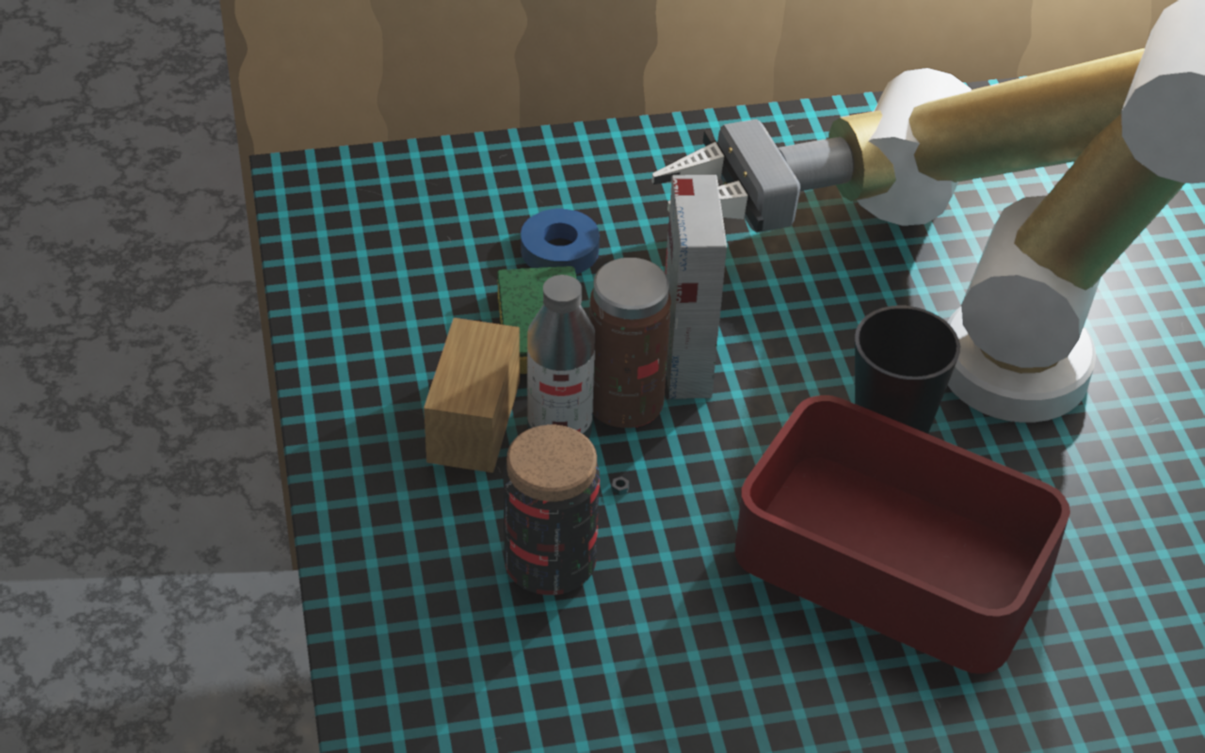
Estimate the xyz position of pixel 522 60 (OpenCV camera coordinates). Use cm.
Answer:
(-8.3, -32.4, 208.5)

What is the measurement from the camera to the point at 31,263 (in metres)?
2.974

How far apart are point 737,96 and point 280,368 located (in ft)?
2.207

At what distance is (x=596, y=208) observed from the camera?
1895 millimetres

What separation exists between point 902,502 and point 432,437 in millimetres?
384

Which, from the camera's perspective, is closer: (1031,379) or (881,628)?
(881,628)

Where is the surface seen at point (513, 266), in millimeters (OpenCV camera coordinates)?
(-80, -99, 1836)

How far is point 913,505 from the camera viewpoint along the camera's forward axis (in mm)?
1646

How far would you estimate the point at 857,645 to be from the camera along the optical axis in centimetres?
155.0

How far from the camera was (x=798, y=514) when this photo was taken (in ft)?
5.369

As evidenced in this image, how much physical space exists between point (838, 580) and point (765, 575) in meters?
0.067

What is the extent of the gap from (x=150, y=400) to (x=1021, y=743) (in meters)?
1.612

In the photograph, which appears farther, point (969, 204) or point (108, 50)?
point (108, 50)

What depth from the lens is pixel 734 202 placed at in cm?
177.0

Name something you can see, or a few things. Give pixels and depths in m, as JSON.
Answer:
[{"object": "box", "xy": [694, 284], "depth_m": 1.632}, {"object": "jar", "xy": [551, 509], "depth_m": 1.497}]

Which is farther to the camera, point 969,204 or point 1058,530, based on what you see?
point 969,204

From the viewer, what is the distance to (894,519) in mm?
1636

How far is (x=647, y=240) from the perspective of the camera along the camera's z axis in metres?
1.866
